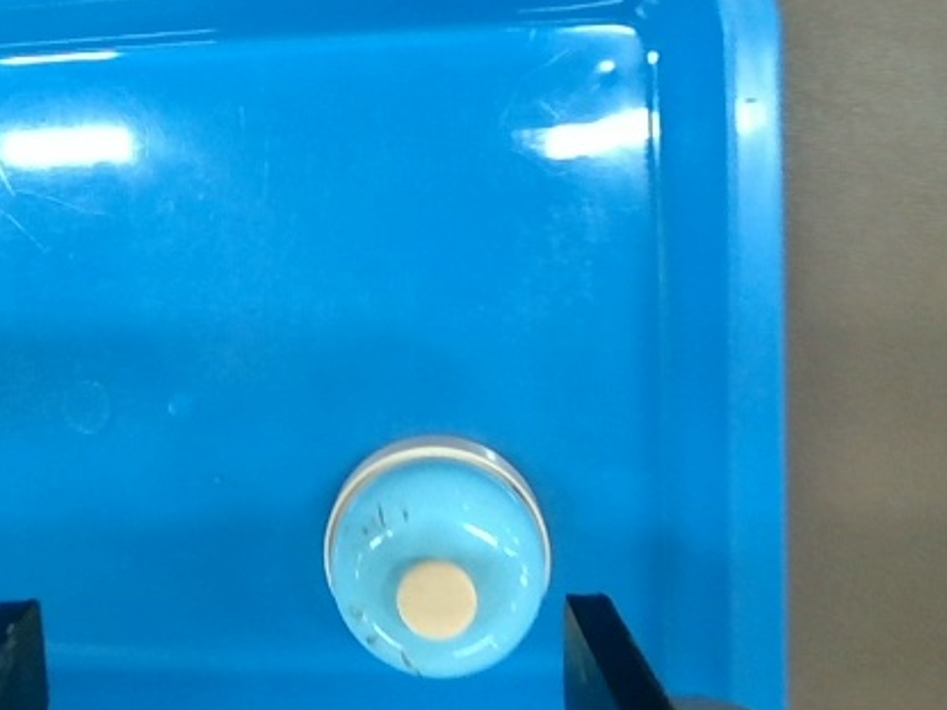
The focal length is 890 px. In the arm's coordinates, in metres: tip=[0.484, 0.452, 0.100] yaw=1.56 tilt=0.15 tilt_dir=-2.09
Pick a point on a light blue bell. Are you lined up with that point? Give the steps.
Light blue bell: pixel (436, 592)
Where the gripper would land: (354, 501)
Gap right in the picture ≈ 0.023 m
Gap up in the picture ≈ -0.018 m
Picture right, in the arm's axes = (cos(yaw), sin(yaw)) = (cos(1.56), sin(1.56)) = (0.011, 1.000)
Picture up, in the arm's axes = (-sin(yaw), cos(yaw)) = (-1.000, 0.011)
Move = gap right * picture right + gap up * picture up = 0.023 * (0.011, 1.000) + (-0.018) * (-1.000, 0.011) = (0.018, 0.023) m
New position = tip + move = (0.484, 0.452) + (0.018, 0.023) = (0.502, 0.475) m
Length of the move = sqrt(0.018^2 + 0.023^2) = 0.029 m
Lined up (within 0.02 m)? 0.029 >= 0.02, so no
